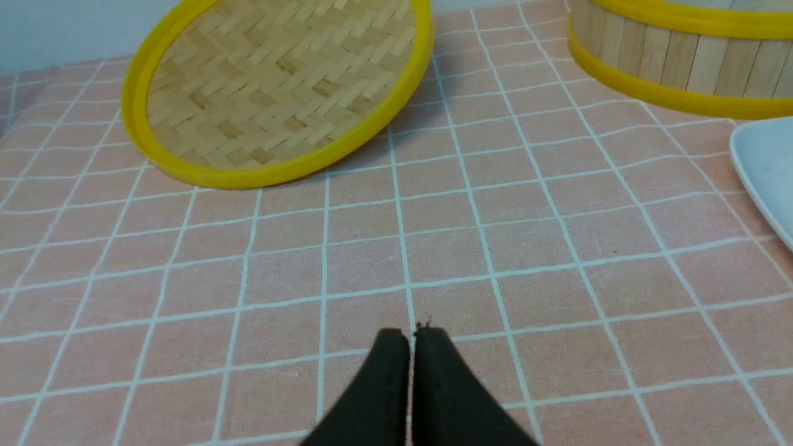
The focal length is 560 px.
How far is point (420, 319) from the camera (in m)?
0.282
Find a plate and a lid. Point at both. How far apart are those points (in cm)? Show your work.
Plate: at (764, 167), depth ~ 32.3 cm
Lid: at (272, 93), depth ~ 42.0 cm
Gap in the image plane ~ 31.3 cm
Depth gap = 42.0 - 32.3 = 9.7 cm
Straight-line distance = sqrt(gap in the image plane**2 + depth gap**2) = sqrt(31.3**2 + 9.7**2) = 32.8 cm
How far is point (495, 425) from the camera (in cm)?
7.9
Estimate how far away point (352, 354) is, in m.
0.273
